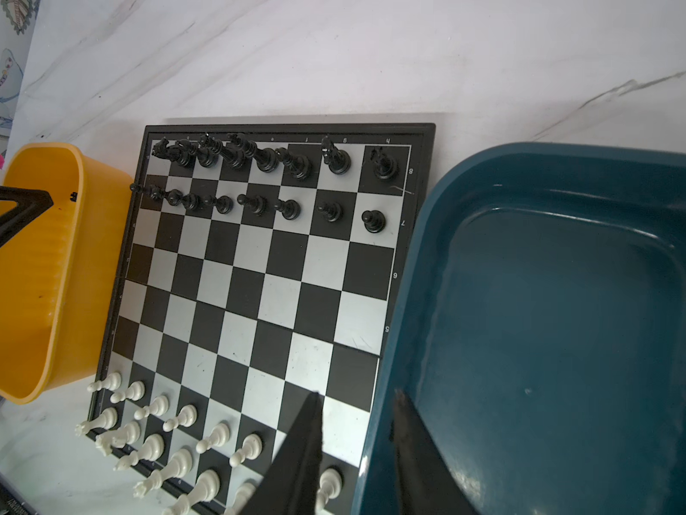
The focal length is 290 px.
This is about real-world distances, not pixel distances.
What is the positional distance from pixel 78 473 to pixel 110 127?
39.7 centimetres

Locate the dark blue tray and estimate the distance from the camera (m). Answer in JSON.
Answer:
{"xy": [578, 312], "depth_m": 0.173}

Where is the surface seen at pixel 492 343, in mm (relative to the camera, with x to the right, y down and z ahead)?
(100, 54, 190)

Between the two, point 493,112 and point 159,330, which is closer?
point 493,112

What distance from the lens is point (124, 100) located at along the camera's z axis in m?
0.38

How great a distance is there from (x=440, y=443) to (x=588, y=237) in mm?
159

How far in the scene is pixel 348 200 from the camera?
0.22 metres

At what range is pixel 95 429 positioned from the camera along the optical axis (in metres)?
0.31

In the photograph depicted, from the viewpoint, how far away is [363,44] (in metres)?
0.25

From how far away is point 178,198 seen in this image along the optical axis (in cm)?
28.3

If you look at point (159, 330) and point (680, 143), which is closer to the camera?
point (680, 143)

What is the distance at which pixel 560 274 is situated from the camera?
17.7cm

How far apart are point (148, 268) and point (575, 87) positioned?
394 millimetres

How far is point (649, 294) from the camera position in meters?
0.16

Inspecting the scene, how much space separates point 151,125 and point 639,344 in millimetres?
453

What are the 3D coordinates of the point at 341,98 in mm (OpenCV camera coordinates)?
(0, -134, 253)

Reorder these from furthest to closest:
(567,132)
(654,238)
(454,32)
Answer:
(454,32)
(567,132)
(654,238)

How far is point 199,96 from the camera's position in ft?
1.07
